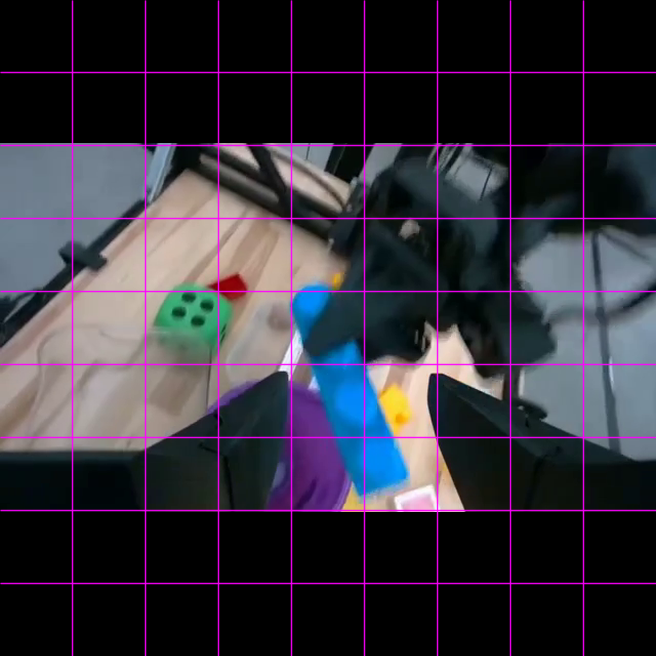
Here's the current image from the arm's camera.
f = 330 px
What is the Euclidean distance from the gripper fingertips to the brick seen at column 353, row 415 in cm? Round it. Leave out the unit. 8
